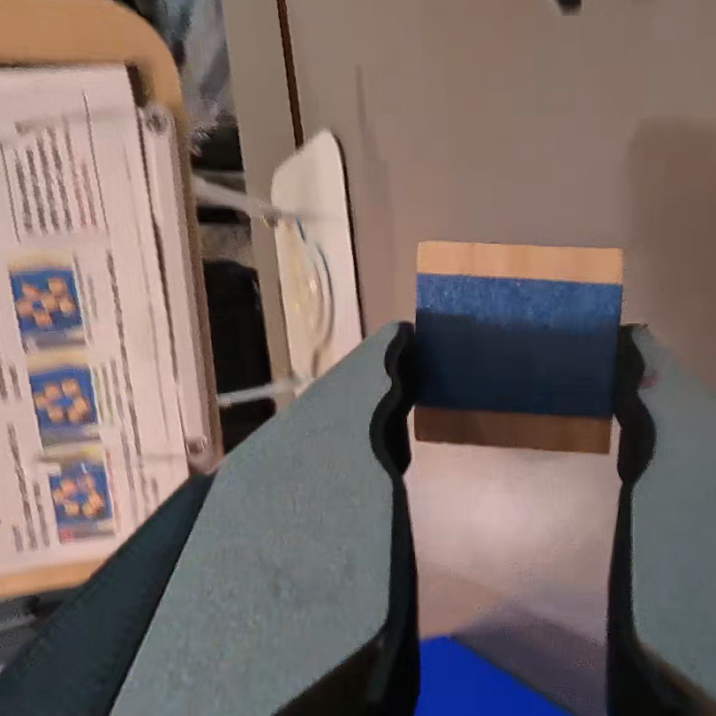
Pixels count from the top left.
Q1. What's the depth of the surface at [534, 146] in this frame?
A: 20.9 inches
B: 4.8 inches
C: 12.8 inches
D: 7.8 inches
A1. C

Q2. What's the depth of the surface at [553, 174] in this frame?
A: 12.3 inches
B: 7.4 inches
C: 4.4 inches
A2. A

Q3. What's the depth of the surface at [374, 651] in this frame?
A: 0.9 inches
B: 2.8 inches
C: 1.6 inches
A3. B

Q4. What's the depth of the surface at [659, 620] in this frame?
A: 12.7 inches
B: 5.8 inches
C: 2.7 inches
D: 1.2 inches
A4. C

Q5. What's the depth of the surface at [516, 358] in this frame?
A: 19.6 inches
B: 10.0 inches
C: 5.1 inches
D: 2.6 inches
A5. C

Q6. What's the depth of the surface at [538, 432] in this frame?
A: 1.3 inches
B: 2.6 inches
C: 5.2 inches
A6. C

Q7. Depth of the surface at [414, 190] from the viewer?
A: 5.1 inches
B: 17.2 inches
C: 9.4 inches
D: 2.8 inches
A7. B

